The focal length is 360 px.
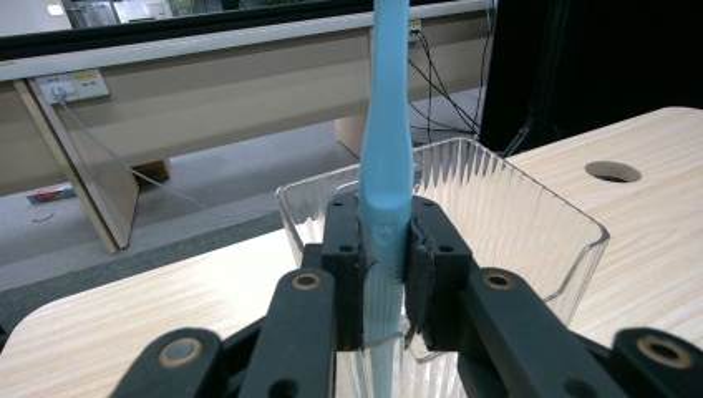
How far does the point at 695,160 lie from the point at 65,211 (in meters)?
2.368

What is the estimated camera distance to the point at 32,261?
151.7 centimetres

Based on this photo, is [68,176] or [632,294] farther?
[68,176]

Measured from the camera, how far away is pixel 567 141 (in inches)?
17.74

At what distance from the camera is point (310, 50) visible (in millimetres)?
1408

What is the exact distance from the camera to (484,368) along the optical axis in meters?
0.069

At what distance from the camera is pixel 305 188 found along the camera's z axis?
0.564 ft

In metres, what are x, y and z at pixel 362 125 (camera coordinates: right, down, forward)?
(0.054, -0.379, 1.841)

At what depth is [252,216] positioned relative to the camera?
1677mm

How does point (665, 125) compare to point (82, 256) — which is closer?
point (665, 125)

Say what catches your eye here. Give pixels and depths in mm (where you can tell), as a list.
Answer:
- clear bin (531,206)
- toothbrush (385,125): 82 mm

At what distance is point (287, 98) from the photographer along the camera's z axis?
57.97 inches

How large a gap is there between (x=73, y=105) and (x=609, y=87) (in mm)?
1760

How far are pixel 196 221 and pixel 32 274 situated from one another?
25.33 inches

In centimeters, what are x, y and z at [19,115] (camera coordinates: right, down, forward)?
(-105.8, -26.8, 113.7)

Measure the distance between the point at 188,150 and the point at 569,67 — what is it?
1429 millimetres

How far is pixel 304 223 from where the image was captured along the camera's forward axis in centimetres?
17.7

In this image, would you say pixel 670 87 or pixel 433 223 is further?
pixel 670 87
